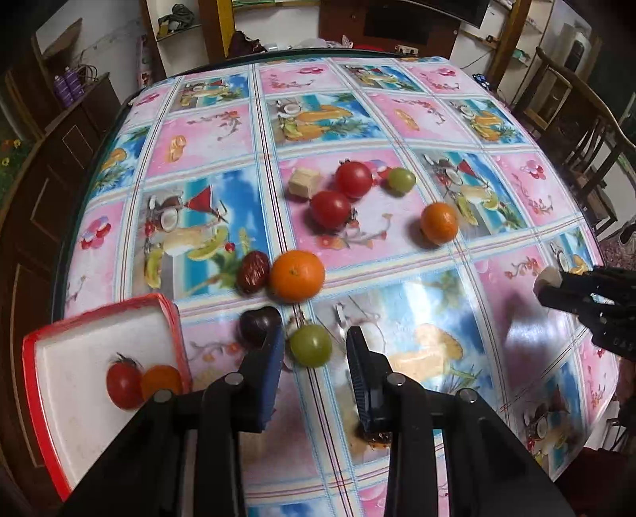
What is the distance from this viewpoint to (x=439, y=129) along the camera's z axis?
261 millimetres

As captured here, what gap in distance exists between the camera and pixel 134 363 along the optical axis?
4.79 inches

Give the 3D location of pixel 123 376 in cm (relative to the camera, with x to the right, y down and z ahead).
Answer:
(-12.1, 6.8, 10.8)

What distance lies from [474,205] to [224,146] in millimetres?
271

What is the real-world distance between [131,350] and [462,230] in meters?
0.295

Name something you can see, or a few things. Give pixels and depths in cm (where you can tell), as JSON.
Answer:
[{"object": "green round fruit", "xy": [311, 345], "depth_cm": 13.6}, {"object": "small orange", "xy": [161, 380], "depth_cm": 10.9}, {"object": "dark fruit", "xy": [258, 324], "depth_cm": 13.9}, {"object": "beige cube", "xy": [304, 182], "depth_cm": 17.9}, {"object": "red-rimmed white tray", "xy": [99, 330]}, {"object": "tomato", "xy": [124, 385], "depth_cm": 10.6}]

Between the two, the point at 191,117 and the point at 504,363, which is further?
the point at 191,117

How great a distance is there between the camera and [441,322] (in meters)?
0.161

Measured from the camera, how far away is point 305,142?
0.754 feet

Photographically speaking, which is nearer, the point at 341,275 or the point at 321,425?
the point at 321,425

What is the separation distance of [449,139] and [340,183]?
197mm

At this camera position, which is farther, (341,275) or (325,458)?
(341,275)

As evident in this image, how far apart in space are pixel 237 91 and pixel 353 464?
450 mm

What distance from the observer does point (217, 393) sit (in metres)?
0.061

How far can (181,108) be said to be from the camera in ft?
0.849

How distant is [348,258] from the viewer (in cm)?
17.9

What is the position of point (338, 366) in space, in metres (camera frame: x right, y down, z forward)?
(0.015, 0.063, 0.149)

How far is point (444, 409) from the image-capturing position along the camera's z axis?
0.207 feet
